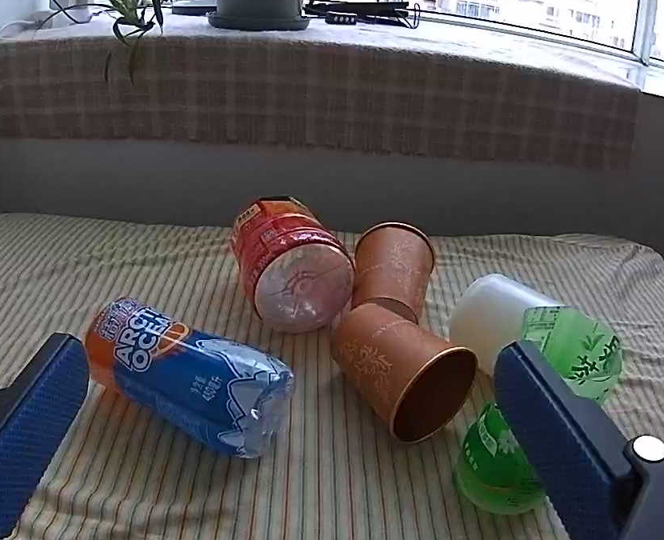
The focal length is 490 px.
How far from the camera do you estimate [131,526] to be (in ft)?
0.743

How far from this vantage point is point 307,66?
1.774ft

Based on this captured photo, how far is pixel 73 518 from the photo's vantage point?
22.3 cm

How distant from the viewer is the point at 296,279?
14.40 inches

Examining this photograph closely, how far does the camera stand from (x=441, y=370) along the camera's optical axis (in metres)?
0.331

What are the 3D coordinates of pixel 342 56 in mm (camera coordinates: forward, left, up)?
(538, -16, 248)

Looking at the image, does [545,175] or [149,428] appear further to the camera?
[545,175]

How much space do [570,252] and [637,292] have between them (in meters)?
0.097

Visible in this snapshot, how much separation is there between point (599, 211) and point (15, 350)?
2.498ft

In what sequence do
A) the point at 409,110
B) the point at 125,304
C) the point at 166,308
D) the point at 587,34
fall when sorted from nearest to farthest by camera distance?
the point at 125,304 < the point at 166,308 < the point at 409,110 < the point at 587,34

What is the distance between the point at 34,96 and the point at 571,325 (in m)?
0.626

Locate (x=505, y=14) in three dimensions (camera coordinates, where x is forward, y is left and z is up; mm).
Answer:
(1249, -530, 731)

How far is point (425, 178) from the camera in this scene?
24.61 inches

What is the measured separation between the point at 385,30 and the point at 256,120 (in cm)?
33.1

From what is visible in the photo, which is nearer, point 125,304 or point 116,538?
point 116,538

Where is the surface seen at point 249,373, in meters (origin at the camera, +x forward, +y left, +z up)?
(0.262, 0.044, -0.057)

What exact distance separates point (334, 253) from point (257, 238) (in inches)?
2.38

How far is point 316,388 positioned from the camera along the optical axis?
0.344 meters

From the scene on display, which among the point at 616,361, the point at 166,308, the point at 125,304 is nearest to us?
the point at 616,361

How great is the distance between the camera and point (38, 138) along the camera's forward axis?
21.55 inches

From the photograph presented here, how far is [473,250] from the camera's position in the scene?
52.8cm

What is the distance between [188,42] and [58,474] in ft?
1.552

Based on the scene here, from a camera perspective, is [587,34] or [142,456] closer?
[142,456]
